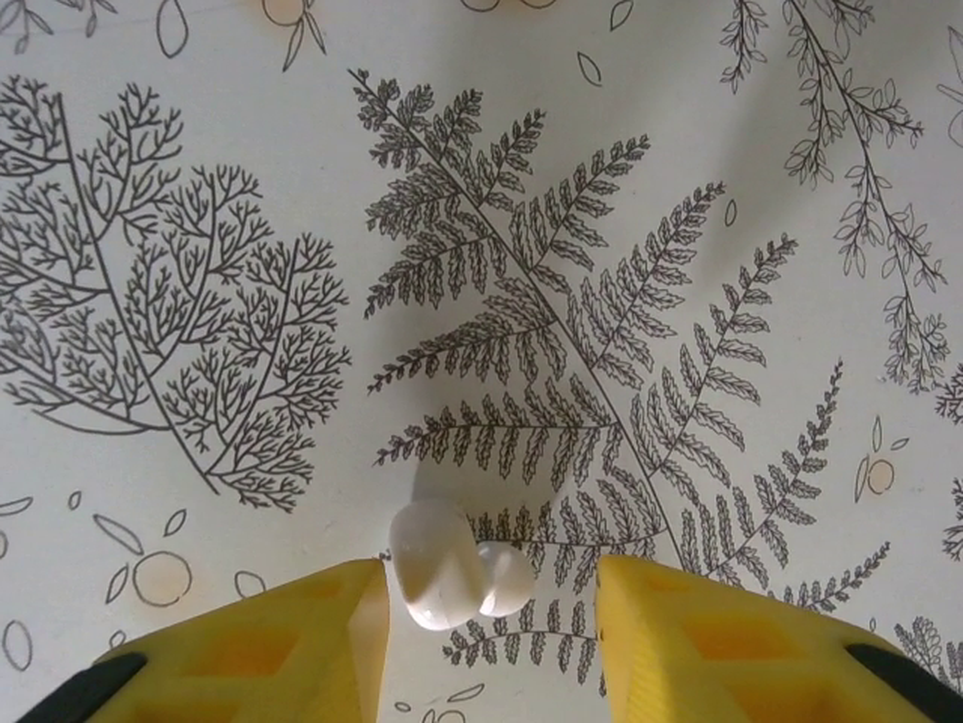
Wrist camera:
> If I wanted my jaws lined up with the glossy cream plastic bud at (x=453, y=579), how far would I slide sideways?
Left: 0.7 cm.
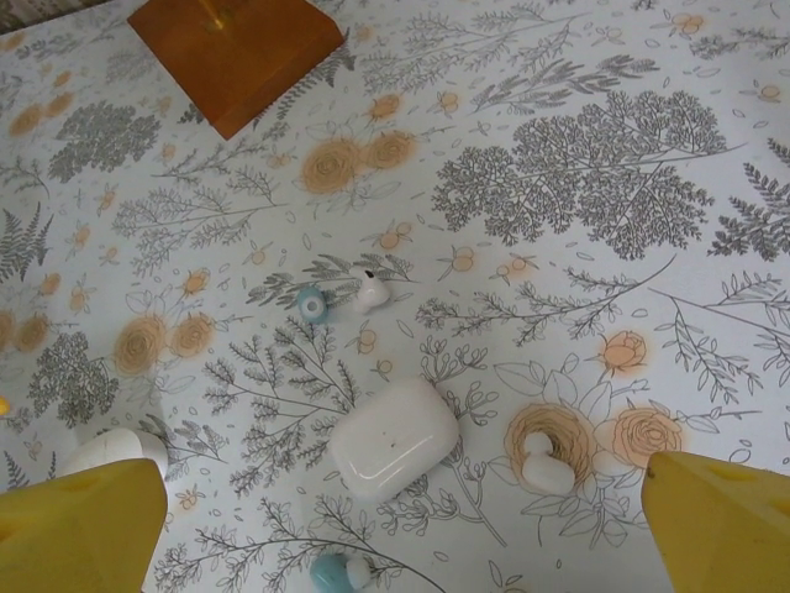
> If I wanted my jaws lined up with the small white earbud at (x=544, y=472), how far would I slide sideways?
Right: 6.2 cm.
